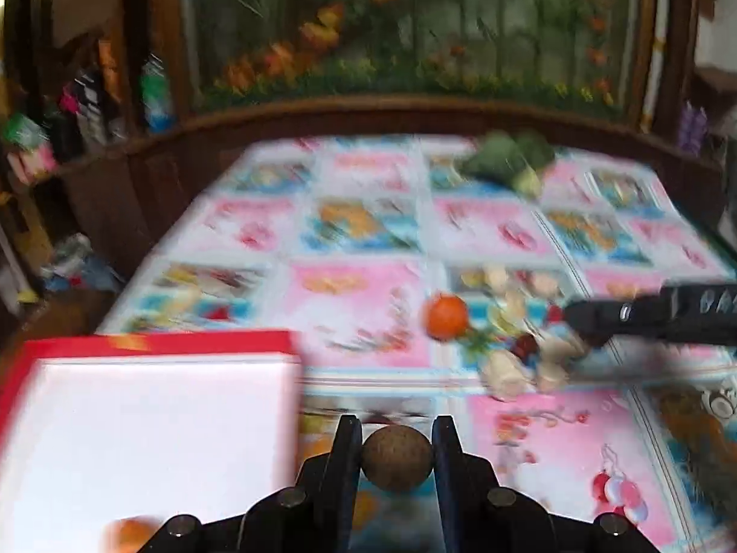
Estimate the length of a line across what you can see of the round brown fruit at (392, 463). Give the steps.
True size ~ 2.4 cm
Endpoints: (376, 486), (417, 430)
Size in pixels = sqrt((417 - 376)**2 + (486 - 430)**2) = 69 px
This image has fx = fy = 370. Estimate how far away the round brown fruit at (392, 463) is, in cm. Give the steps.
Depth = focal length * true size / size in pixels = 370 * 2.4 / 69 = 12.9 cm
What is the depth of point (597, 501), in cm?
18.3
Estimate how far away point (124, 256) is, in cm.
130.8
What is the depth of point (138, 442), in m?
0.19
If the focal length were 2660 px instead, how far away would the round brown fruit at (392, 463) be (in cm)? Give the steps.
Depth = focal length * true size / size in pixels = 2660 * 2.4 / 69 = 92.5 cm
